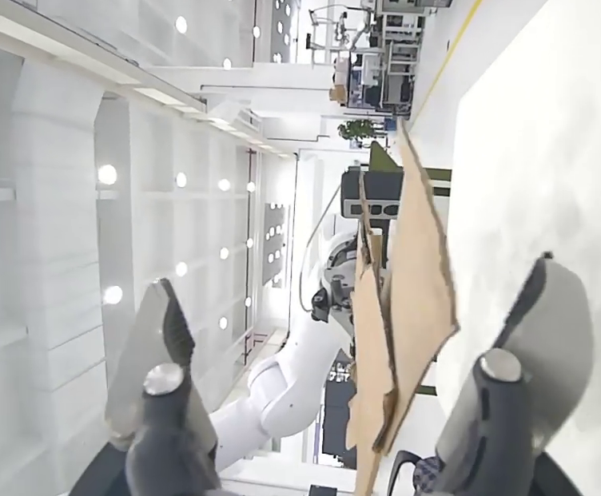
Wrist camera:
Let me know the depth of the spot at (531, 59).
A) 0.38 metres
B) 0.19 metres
A)
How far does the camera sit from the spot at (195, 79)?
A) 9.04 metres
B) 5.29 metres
B)
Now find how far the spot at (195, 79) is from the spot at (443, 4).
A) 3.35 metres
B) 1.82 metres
A)
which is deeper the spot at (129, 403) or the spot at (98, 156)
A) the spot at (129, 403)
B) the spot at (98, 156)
B)
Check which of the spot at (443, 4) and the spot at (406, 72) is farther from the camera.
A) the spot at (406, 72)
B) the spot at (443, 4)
A)
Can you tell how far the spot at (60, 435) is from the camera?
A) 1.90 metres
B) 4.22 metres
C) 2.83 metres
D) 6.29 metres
B)
